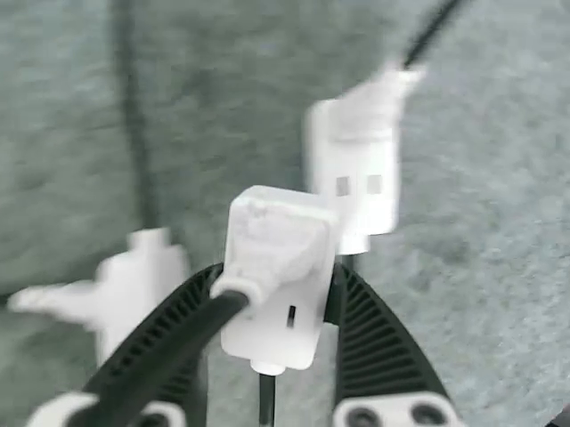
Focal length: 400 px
**Question:** For this image, is the camera closer to the spot at (349, 116) or not, when compared with the spot at (471, 262)? (yes/no)
**Answer:** yes

**Question:** Distance of the spot at (168, 84) from the lens in inches?
**Answer:** roughly 6.0in

**Question:** What's the depth of the spot at (525, 397) in this frame in inches?
**Answer:** roughly 7.6in

**Question:** What's the camera depth reading for the spot at (443, 310) in inches?
**Answer:** roughly 7.1in

**Question:** Compared with the spot at (386, 394), is the spot at (300, 108) farther from the camera? (yes/no)
**Answer:** yes

**Question:** The spot at (349, 116) from the spot at (525, 397), distance in inches?
**Answer:** roughly 6.3in

